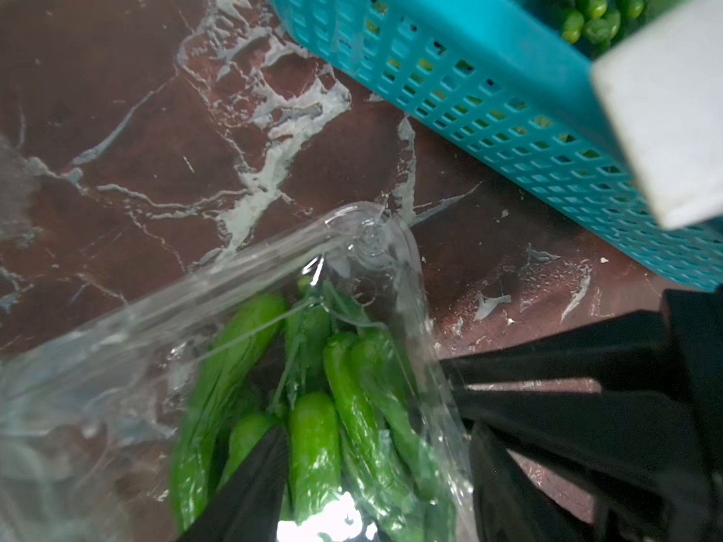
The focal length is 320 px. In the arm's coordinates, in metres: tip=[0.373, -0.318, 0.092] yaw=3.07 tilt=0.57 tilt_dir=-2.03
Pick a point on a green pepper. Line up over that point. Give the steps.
Green pepper: pixel (225, 370)
Where the gripper would land: (359, 400)
Error right in the picture ≈ -0.053 m
Error up in the picture ≈ 0.008 m
Picture right, in the arm's axes = (cos(yaw), sin(yaw)) = (cos(3.07), sin(3.07)) = (-0.997, 0.072)
Picture up, in the arm's axes = (-sin(yaw), cos(yaw)) = (-0.072, -0.997)
Move = error right · picture right + error up · picture up = -0.053 · (-0.997, 0.072) + 0.008 · (-0.072, -0.997) = (0.052, -0.012) m
New position = tip + move = (0.373, -0.318) + (0.052, -0.012) = (0.425, -0.330) m
Length of the move = √(0.052² + (-0.012)²) = 0.053 m
Lined up before the move (within 0.02 m)? 0.053 ≥ 0.02, so no
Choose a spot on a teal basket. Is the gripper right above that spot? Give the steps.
Teal basket: pixel (435, 40)
Where the gripper would land: (359, 400)
Error right in the picture ≈ 0.019 m
Error up in the picture ≈ 0.117 m
Picture right, in the arm's axes = (cos(yaw), sin(yaw)) = (cos(3.07), sin(3.07)) = (-0.997, 0.072)
Picture up, in the arm's axes = (-sin(yaw), cos(yaw)) = (-0.072, -0.997)
Move = error right · picture right + error up · picture up = 0.019 · (-0.997, 0.072) + 0.117 · (-0.072, -0.997) = (-0.027, -0.115) m
New position = tip + move = (0.373, -0.318) + (-0.027, -0.115) = (0.346, -0.433) m
Length of the move = √((-0.027)² + (-0.115)²) = 0.118 m
Lined up (within 0.02 m)? 0.118 ≥ 0.02, so no
